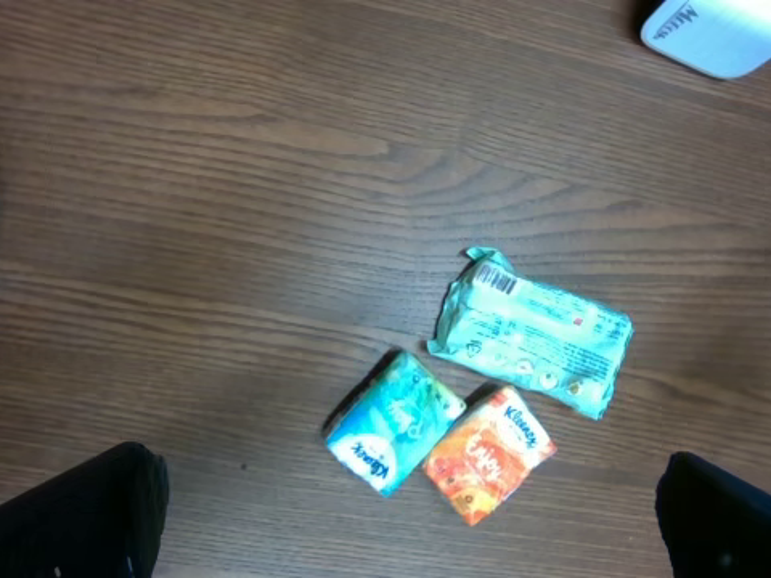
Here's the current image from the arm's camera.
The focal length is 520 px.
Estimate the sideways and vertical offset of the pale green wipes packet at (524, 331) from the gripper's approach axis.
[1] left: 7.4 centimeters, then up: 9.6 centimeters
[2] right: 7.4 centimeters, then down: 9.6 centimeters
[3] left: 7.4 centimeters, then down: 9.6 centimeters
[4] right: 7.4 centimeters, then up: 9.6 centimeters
2
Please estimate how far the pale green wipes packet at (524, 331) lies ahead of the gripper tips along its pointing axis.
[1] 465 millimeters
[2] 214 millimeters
2
